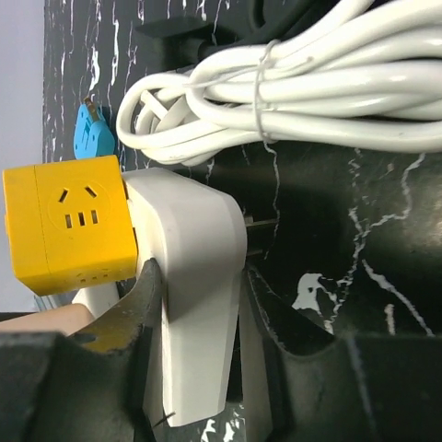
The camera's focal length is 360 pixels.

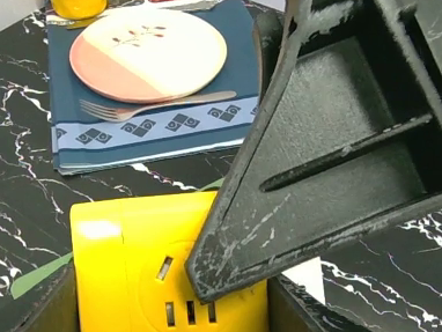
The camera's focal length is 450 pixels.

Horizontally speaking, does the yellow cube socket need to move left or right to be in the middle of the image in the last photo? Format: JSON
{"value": "right"}

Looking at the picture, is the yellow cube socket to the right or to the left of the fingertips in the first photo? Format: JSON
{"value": "left"}

